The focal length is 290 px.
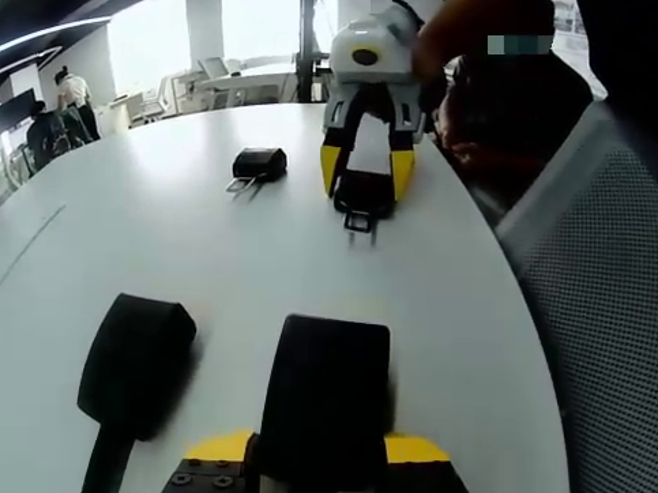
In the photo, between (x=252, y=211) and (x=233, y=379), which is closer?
(x=233, y=379)

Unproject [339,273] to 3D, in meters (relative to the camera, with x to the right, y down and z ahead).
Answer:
(0.007, 0.017, 0.181)

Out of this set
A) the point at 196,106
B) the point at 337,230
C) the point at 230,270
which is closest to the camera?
the point at 230,270

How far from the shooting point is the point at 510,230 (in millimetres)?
235

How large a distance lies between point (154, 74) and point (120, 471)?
5424mm

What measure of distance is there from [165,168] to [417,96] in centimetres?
30.0

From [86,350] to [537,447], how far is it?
26.8 cm

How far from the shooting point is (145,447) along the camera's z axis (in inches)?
3.48

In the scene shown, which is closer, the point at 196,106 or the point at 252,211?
the point at 252,211

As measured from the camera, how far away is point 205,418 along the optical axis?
105 mm

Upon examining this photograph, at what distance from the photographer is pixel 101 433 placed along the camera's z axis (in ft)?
0.286

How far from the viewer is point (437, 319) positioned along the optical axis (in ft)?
0.514

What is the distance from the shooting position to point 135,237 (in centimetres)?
20.6

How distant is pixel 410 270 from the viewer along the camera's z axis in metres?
0.186

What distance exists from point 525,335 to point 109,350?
237 millimetres

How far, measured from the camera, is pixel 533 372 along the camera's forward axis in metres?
0.129

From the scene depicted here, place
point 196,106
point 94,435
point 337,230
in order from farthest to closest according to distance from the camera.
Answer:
point 196,106
point 337,230
point 94,435

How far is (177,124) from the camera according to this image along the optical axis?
501mm

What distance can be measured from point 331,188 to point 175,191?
15.9cm

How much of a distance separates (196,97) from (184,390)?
15.905ft

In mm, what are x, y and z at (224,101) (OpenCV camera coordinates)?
(-869, -1303, 2176)

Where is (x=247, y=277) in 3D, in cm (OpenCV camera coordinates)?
(-5.1, 1.9, 17.5)

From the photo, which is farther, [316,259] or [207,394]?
[316,259]
